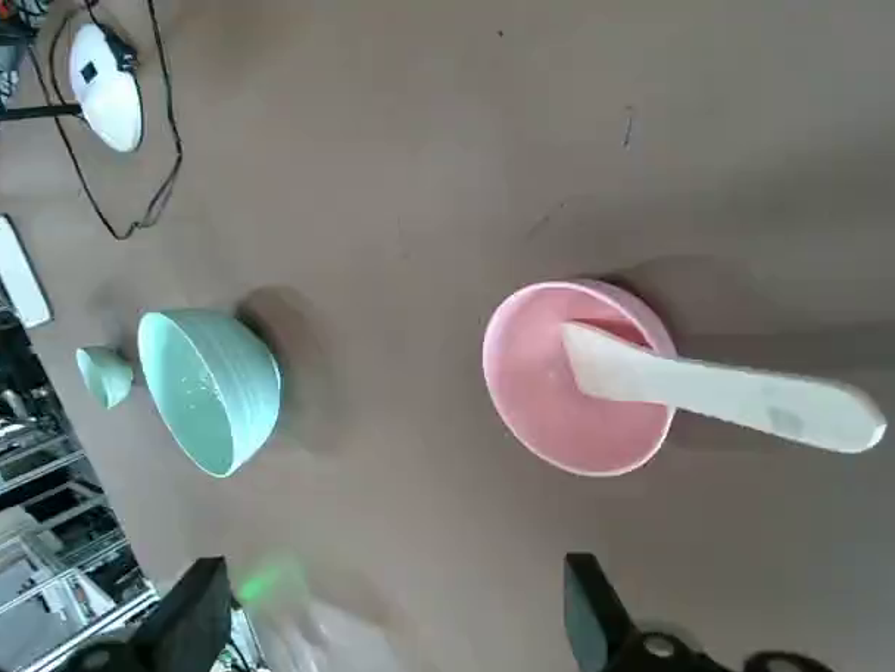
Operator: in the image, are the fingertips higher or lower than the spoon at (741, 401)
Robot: lower
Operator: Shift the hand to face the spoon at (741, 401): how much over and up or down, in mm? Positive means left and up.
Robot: -136, 26
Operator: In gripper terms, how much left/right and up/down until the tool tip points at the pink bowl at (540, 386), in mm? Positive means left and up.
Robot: -79, 8
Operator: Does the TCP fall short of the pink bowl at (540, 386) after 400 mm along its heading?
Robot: no
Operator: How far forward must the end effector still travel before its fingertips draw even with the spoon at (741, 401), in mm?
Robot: 85
